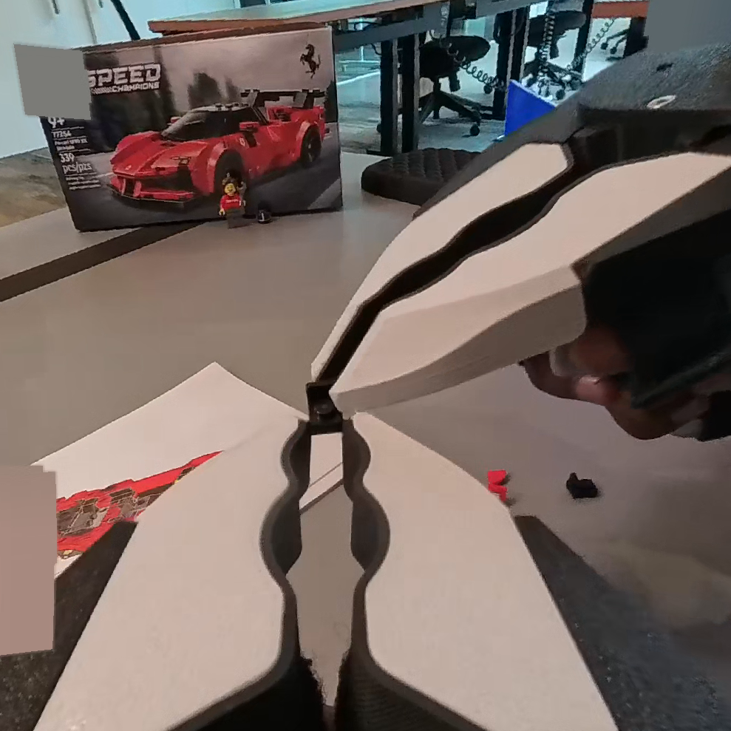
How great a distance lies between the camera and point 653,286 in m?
0.127

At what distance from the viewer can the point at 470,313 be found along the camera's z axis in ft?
0.415

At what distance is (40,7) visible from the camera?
4.369 metres

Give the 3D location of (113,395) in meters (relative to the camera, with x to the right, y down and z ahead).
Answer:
(-0.146, 0.020, 0.333)

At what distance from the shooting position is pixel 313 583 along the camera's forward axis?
21.3cm

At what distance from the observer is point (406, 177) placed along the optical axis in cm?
61.5

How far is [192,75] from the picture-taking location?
54.2cm

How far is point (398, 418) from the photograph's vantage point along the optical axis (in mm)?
304

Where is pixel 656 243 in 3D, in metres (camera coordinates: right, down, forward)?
(0.053, -0.021, 0.120)

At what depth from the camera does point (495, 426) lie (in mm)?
294

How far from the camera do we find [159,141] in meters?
0.561
